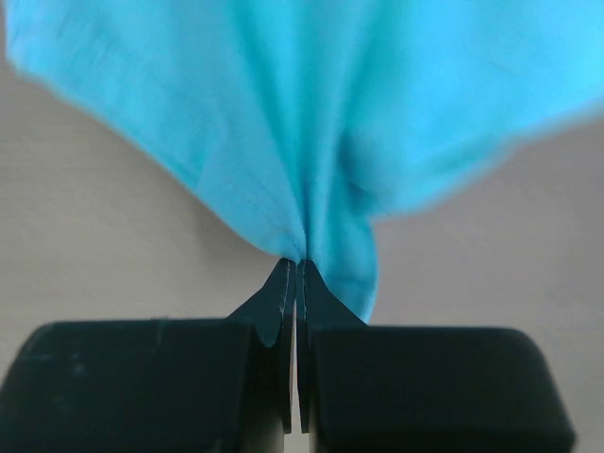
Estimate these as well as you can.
Query: Where in the image do you see the blue cloth, and how far from the camera (in centimetres)?
Result: (x=311, y=123), 13.0 centimeters
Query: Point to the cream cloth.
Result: I can't spot any cream cloth.
